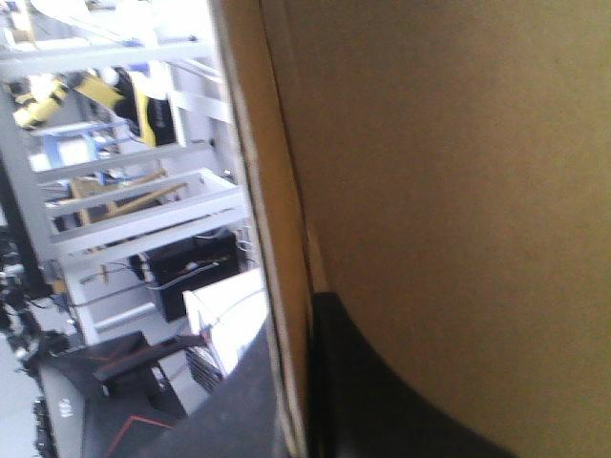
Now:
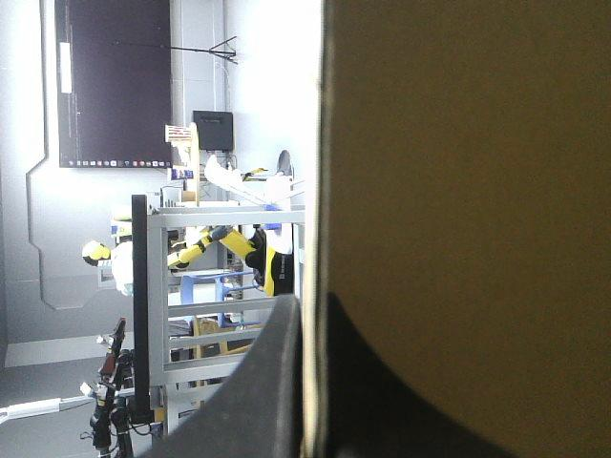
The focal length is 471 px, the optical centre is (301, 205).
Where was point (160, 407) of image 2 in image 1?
[58, 280]
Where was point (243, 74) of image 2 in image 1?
out of view
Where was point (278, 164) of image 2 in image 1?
out of view
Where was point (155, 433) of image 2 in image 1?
[60, 303]
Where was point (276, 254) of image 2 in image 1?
[149, 100]
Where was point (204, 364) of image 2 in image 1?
[96, 229]
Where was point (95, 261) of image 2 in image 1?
out of view
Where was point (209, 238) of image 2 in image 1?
[64, 88]
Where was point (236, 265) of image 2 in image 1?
[103, 116]
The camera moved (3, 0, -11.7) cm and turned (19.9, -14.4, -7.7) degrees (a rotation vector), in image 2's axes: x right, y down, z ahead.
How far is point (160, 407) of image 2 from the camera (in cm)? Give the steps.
In image 1: (58, 280)
Lens distortion: small
With the camera's turn undone = (58, 280) rotated by (-19.9, 14.4, 7.7) degrees = (158, 421)
Shift in y = 421 − 407 = 14 px
Pixels from centre = 421 − 205 = 216 px
Depth = (focal length × move down − pixels from centre × move ahead) / shift = (471 × 0 − 216 × (-11.7)) / 14 = (0 − (-2527.2)) / 14 = 2527.2 / 14 = 180.5 cm
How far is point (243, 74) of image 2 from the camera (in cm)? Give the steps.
In image 1: out of view, so can't triangulate
Estimated depth ≈ 507.1 cm
